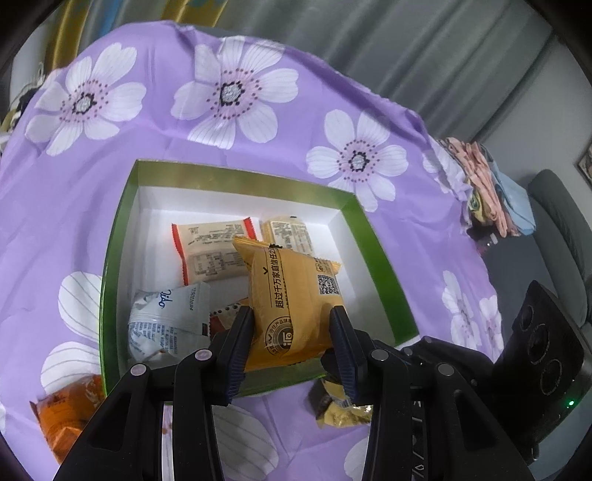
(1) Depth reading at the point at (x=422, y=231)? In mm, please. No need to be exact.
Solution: Roughly 504 mm
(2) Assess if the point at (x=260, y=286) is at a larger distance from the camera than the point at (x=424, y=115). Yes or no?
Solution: No
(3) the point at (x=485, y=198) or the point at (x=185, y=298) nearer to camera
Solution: The point at (x=185, y=298)
